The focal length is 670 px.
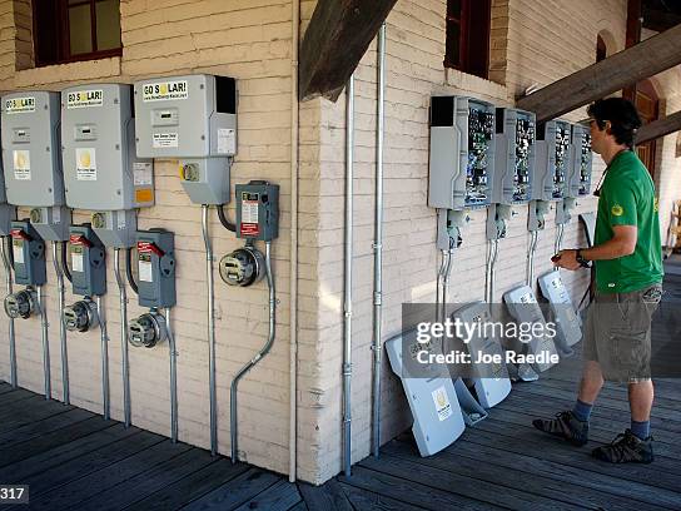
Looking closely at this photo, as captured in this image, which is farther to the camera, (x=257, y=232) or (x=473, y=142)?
(x=473, y=142)

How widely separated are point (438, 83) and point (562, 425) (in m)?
2.29

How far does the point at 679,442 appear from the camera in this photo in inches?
165

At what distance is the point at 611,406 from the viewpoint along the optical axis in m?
4.80

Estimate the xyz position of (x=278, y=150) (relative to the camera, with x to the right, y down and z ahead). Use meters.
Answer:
(-0.32, -0.54, 3.45)

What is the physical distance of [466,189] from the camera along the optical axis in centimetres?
432

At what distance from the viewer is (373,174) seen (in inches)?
147

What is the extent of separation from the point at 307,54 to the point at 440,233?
1704 mm

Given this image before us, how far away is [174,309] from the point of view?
402 cm

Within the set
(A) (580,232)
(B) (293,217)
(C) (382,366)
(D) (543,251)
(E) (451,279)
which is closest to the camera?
(B) (293,217)

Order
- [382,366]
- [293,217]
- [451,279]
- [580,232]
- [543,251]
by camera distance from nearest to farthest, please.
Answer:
[293,217], [382,366], [451,279], [543,251], [580,232]

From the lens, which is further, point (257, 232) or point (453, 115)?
point (453, 115)

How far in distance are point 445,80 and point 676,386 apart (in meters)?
3.08

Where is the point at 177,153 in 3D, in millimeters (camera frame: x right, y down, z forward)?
(-861, -537, 3518)

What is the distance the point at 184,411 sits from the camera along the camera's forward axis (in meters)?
4.05

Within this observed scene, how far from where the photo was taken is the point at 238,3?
11.4 ft

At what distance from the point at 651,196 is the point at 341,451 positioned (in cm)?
221

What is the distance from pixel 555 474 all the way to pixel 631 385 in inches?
25.8

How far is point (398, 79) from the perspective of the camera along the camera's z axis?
389cm

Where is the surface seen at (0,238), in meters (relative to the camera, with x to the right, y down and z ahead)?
(-2.49, -0.12, 4.87)

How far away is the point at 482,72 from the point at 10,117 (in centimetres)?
353

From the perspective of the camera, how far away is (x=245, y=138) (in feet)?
11.7
